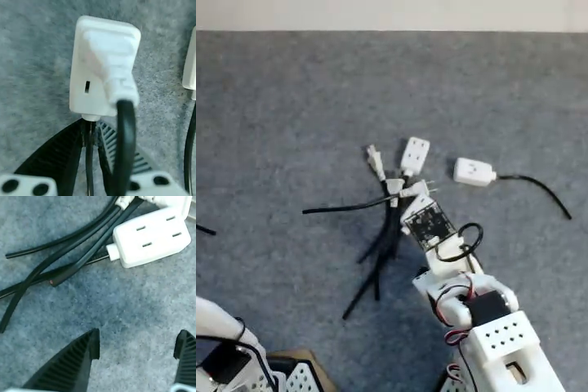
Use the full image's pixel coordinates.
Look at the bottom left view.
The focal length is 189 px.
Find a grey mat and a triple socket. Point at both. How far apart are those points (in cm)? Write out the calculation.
Grey mat: pixel (143, 301), depth ≈ 14.6 cm
Triple socket: pixel (149, 236), depth ≈ 13.1 cm
Difference across the image ≈ 4.6 cm
Depth difference = 14.6 - 13.1 = 1.5 cm
Distance = √(difference across the image² + depth difference²) = √(4.6² + 1.5²) = 4.8 cm
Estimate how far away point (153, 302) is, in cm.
14.7
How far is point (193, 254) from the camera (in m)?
0.156
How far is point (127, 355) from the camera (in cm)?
14.1
